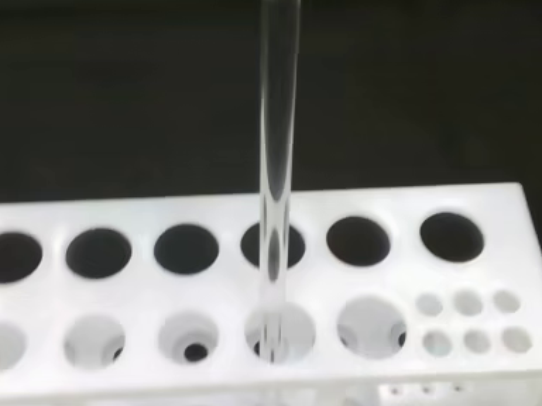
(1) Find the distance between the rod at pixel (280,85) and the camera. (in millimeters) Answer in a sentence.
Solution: The rod at pixel (280,85) has a depth from the camera of 191 millimeters.
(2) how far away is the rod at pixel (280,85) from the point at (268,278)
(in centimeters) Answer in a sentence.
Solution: A string stretched from the point at (268,278) to the rod at pixel (280,85) would measure 8.3 centimeters.
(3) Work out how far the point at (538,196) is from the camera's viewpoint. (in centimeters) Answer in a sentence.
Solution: Looking through the camera, the point at (538,196) is about 40.7 centimeters away.
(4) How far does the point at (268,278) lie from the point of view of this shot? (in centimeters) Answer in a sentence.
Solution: In this image, the depth of the point at (268,278) is roughly 25.7 centimeters.
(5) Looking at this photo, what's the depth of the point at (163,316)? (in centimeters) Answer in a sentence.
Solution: The depth of the point at (163,316) is 26.7 centimeters.
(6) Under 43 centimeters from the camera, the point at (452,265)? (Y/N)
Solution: Y.
